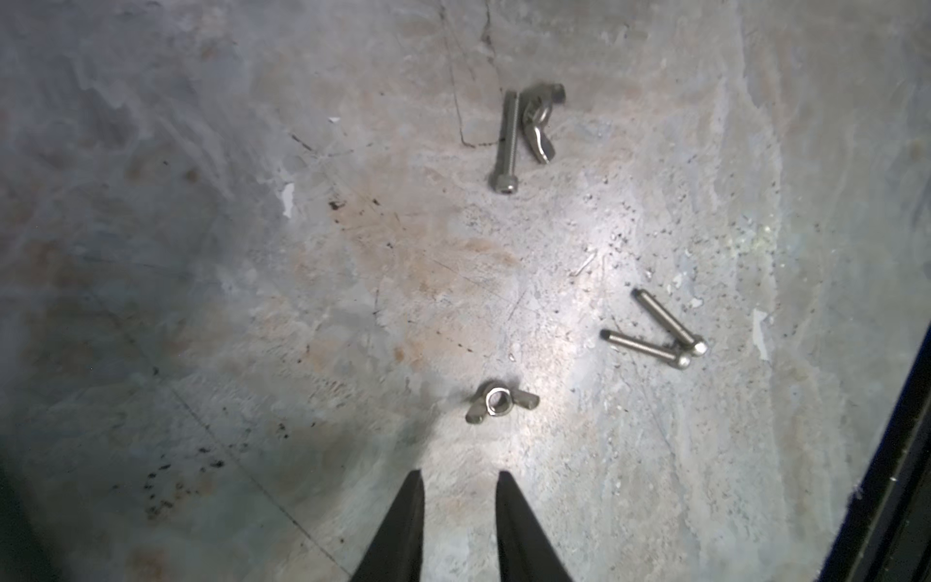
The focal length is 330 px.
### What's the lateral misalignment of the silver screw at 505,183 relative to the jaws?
From here, 1.7 cm right.

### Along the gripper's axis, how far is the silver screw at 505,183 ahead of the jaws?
The silver screw at 505,183: 6.6 cm.

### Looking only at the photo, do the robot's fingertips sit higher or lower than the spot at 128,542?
In the photo, the robot's fingertips appear higher than the spot at 128,542.

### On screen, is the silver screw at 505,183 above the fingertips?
Yes.

